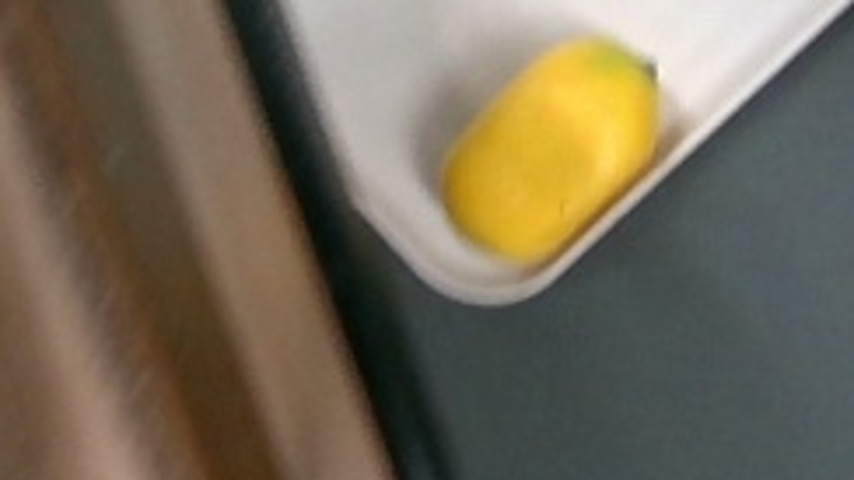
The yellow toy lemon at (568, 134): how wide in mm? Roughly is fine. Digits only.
51
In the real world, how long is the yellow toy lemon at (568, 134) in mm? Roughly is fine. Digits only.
81
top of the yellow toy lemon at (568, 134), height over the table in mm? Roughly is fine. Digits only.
46
